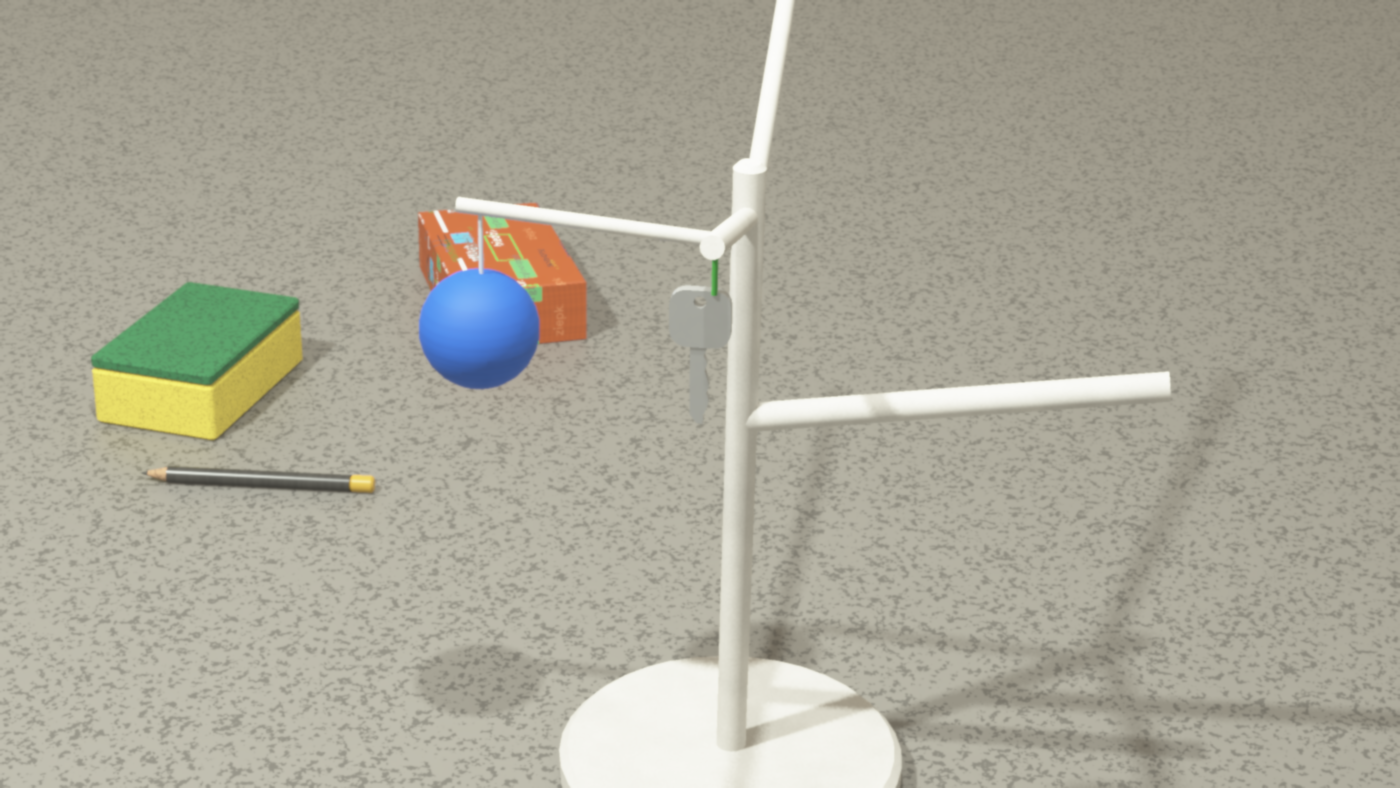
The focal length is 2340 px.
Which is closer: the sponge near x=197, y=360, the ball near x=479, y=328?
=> ball
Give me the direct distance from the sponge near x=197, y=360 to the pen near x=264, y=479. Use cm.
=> 8
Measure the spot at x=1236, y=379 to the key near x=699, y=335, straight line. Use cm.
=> 58
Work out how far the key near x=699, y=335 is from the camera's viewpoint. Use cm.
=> 72
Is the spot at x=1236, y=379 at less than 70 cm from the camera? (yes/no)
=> no
